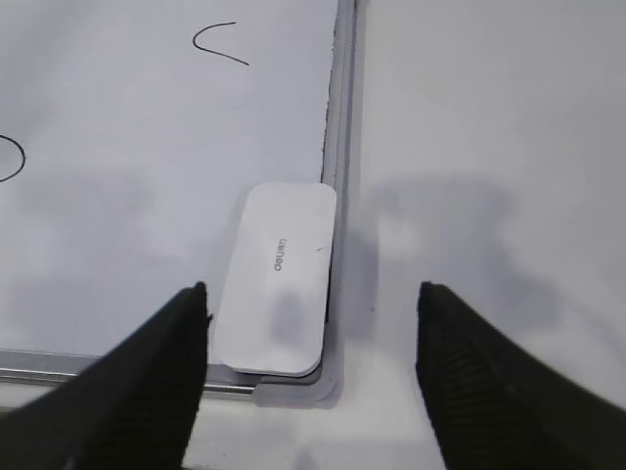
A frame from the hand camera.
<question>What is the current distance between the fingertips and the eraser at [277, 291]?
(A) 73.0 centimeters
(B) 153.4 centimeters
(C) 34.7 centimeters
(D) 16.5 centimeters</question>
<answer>D</answer>
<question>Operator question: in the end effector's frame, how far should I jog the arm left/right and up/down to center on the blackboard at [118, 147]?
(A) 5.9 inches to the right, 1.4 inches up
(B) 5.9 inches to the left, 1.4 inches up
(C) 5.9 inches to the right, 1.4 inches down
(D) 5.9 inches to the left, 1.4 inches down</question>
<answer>D</answer>
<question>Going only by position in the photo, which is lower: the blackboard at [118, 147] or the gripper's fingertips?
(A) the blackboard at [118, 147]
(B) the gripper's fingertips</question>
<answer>B</answer>
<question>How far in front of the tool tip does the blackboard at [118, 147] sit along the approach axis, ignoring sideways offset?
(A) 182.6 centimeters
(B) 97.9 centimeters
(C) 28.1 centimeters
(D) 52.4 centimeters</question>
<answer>C</answer>
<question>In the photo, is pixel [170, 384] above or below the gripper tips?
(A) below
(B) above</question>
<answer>A</answer>
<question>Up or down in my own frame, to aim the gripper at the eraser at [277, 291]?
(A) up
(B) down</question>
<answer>B</answer>
